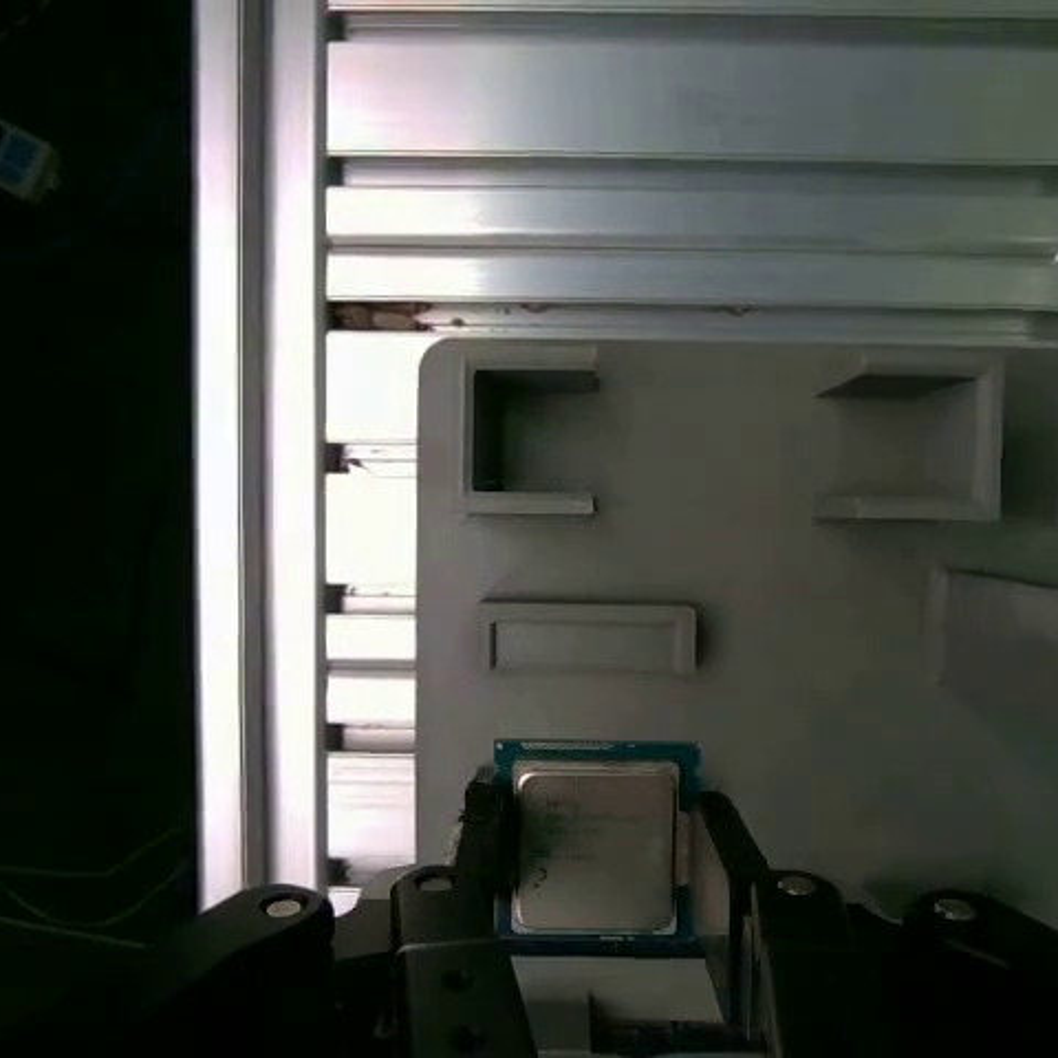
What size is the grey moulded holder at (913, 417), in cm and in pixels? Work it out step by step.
Physical size ≈ 3.8 cm
Edges: (909, 351), (909, 519)
Size in the image = 519 - 351 = 168 px
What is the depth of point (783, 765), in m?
0.242
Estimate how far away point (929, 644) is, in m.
0.239
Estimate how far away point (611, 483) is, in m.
0.238
